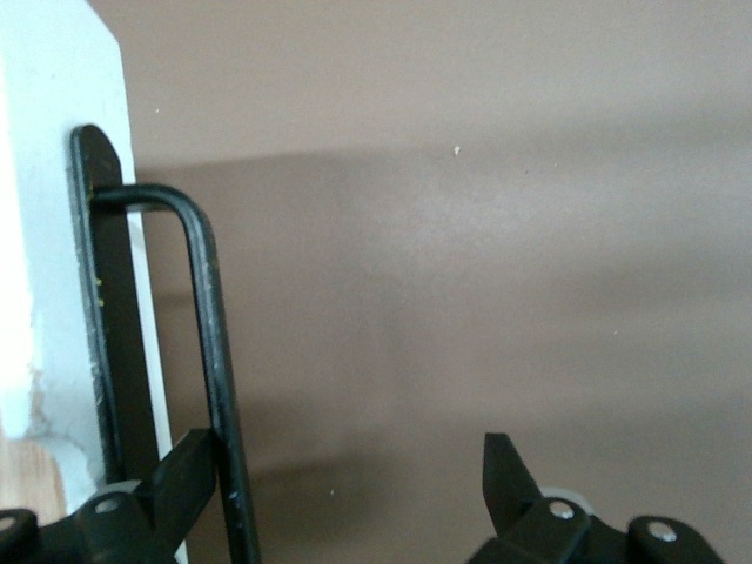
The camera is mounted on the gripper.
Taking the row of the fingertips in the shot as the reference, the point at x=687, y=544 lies below it.
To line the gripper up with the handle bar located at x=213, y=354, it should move 4.2 cm to the left and 4.3 cm up.
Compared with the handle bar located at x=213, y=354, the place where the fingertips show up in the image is lower.
